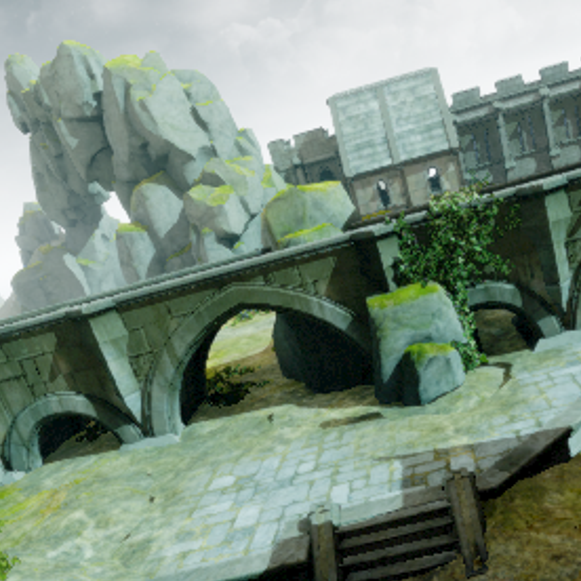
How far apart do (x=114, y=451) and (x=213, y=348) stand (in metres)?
13.5

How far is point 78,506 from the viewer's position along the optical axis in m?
19.0

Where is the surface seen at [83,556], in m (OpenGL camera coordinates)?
(-4.73, -6.22, -15.88)

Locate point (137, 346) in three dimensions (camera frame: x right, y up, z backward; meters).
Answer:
(-4.74, -1.96, -23.04)

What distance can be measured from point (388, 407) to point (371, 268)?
14.3ft

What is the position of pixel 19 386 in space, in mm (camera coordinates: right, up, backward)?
(-8658, -3351, -23942)

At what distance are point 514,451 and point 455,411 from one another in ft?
11.7

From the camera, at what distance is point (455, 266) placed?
20.7 meters

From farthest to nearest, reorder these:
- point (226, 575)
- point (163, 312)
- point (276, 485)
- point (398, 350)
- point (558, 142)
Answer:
point (558, 142) → point (163, 312) → point (398, 350) → point (276, 485) → point (226, 575)

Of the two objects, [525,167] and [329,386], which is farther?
[525,167]

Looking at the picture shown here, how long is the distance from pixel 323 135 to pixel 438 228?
1498 inches

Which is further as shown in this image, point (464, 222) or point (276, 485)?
point (464, 222)

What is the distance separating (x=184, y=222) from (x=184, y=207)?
2.70m

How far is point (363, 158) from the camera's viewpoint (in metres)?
53.0

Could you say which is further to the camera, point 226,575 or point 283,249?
point 283,249

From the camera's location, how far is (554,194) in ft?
65.0

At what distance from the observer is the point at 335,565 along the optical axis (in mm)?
12748

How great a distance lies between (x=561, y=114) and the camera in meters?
53.9

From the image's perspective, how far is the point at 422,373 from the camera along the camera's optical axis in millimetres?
18858

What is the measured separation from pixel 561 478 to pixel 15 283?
65.8 meters

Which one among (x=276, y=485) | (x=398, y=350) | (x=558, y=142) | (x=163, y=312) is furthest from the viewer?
(x=558, y=142)

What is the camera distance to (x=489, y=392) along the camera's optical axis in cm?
1821

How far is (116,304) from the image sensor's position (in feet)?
74.8
